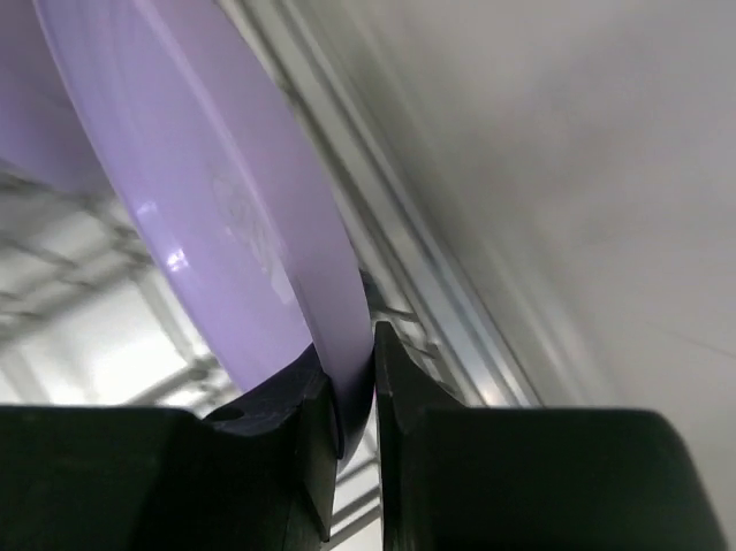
[request] Would you say the lilac plate at (218, 196) sits under 10 in away from the camera? (Y/N)
[reply] Y
[request] Along the viewing direction, how far away is the spot at (209, 184)?
[reply] The spot at (209, 184) sits about 7.7 in away.
[request] Work out whether the spot at (195, 506) or the spot at (329, 163) is the more distant one.
[reply] The spot at (329, 163) is further away.
[request] How far does the spot at (564, 427) lie from the point of view of this shot?
[reply] It's 1.3 in away.
[request] How much farther off is the spot at (39, 230) than the spot at (257, 295)?
[reply] By about 5.7 in.
